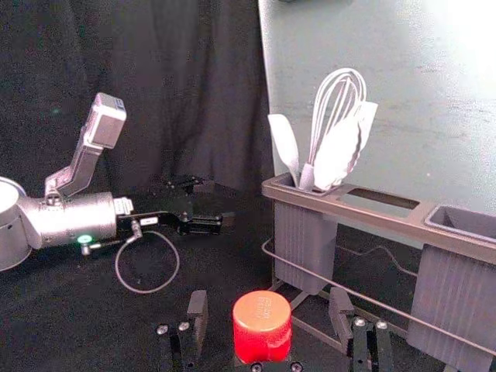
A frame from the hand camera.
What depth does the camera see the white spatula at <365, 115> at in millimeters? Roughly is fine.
297 millimeters

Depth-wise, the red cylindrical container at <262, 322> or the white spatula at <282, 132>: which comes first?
The red cylindrical container

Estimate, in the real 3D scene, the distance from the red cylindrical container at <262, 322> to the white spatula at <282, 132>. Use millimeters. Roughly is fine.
233 millimeters

